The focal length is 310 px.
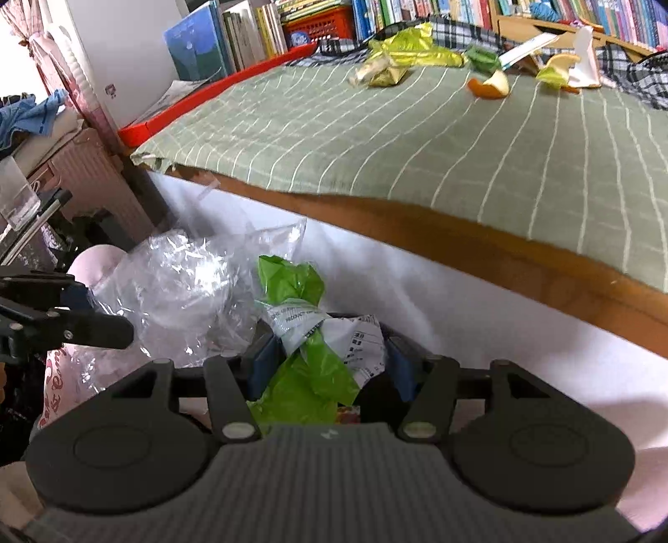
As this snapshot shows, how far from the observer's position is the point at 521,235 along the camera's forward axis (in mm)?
139

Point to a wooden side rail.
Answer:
(459, 242)

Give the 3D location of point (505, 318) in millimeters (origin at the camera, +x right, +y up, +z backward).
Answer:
(154, -46, -242)

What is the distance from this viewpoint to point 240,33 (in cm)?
60.6

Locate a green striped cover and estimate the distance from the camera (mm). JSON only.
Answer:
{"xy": [417, 138], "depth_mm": 220}

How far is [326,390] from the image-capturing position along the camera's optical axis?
12.0 cm

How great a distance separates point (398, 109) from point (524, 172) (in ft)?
0.540

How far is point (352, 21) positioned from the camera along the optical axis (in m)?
0.620

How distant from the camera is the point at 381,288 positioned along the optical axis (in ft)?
1.169

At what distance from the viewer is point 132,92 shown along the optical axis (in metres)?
0.606

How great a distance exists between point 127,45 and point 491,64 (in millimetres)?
842

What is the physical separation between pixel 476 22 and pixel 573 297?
668 millimetres

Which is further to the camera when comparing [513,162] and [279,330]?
[513,162]

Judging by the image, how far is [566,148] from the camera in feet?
0.563

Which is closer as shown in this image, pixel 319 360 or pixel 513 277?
pixel 319 360

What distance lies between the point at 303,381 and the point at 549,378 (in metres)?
0.268

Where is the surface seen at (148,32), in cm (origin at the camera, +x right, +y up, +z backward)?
(-49.3, 63.4, -54.9)

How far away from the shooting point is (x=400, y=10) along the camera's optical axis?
55.4 cm

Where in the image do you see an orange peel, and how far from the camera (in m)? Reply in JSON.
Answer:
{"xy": [488, 84], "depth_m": 0.254}

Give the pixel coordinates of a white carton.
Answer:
(585, 62)

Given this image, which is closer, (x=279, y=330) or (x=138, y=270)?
(x=279, y=330)
